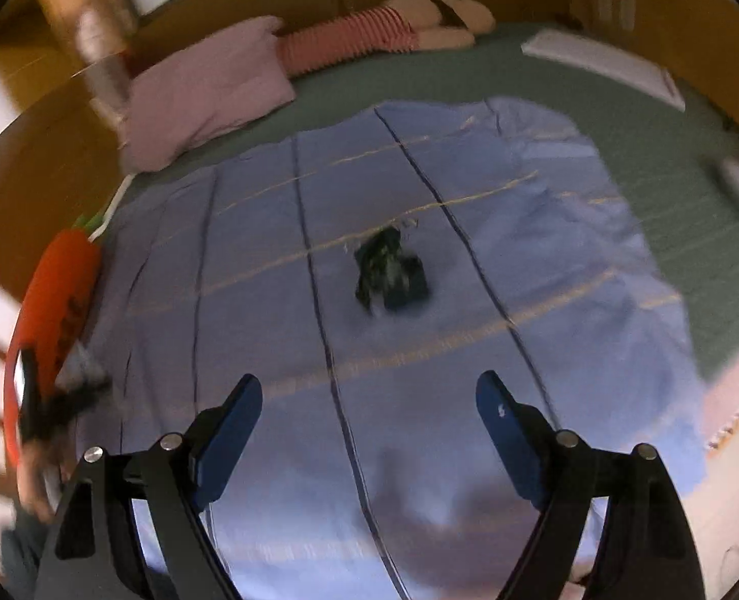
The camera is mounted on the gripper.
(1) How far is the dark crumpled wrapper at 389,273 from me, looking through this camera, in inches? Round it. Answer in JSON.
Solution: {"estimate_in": 10}
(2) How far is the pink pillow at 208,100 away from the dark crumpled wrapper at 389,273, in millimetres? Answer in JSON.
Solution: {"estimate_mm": 737}
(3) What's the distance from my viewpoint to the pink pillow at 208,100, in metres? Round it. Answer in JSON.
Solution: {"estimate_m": 0.61}
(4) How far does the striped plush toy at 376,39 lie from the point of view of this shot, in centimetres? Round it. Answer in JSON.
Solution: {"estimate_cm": 69}
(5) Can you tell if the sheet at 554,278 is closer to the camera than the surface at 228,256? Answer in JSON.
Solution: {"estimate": true}
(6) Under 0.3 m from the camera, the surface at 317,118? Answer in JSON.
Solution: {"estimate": false}
